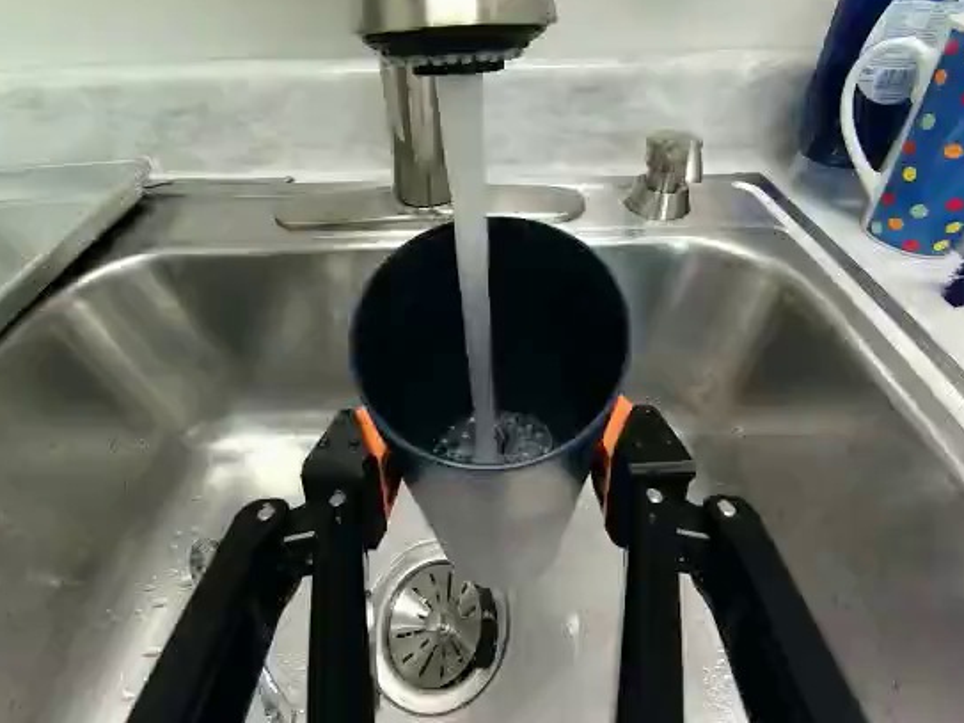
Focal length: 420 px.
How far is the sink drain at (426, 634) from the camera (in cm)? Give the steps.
Physical size ≈ 10.9 cm
Edge pixels: (375, 590), (487, 686)
Apparent size = √((487 - 375)² + (686 - 590)²) = 148 px
Depth = focal length × physical size / apparent size = 420 × 10.9 / 148 = 30.9 cm
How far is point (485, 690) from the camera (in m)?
0.294
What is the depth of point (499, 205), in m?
0.334
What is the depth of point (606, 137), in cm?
38.7
